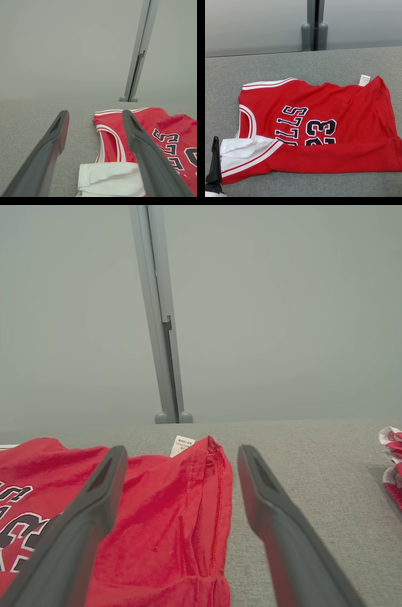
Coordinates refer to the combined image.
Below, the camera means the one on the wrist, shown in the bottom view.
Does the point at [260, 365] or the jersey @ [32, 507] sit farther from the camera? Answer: the point at [260, 365]
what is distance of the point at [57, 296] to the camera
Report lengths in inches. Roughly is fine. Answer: 27 in
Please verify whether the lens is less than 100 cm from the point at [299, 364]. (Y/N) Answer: Y
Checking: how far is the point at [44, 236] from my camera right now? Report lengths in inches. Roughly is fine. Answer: 25 in
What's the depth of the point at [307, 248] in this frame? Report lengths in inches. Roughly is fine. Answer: 25 in
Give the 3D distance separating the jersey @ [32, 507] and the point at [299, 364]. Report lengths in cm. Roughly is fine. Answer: 67 cm
